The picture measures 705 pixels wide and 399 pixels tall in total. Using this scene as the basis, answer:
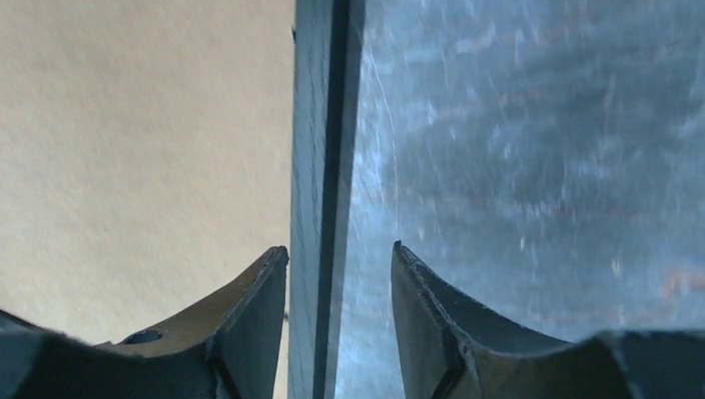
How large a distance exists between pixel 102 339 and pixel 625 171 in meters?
0.32

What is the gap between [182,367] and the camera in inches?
1.94

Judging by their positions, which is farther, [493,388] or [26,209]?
[26,209]

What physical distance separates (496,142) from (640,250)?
63 mm

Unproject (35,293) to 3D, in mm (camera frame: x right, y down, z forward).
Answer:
(-228, 67, 302)

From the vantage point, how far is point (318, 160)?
18.1cm

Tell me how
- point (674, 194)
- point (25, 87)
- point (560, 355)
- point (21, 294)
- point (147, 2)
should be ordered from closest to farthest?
point (560, 355), point (674, 194), point (147, 2), point (25, 87), point (21, 294)

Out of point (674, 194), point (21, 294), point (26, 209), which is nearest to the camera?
point (674, 194)

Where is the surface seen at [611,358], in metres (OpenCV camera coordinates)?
(0.019, 0.012, 0.033)

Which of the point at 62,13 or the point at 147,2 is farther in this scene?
the point at 62,13

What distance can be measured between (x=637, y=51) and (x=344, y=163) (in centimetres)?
10.9

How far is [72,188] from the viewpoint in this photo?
246mm

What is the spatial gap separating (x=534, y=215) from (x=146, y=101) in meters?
0.18

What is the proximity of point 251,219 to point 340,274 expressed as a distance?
1.96 inches

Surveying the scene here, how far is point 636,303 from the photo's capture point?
0.526 ft

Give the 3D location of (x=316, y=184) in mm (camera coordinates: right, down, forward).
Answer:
(-15, -6, 185)

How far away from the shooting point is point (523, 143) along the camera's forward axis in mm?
157

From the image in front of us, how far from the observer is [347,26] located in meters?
0.17

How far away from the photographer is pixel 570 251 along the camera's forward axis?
0.16 meters

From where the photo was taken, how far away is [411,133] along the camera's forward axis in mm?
171

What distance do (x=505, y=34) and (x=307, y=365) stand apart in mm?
180

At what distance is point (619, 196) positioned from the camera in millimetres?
151

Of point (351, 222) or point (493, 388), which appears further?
point (351, 222)
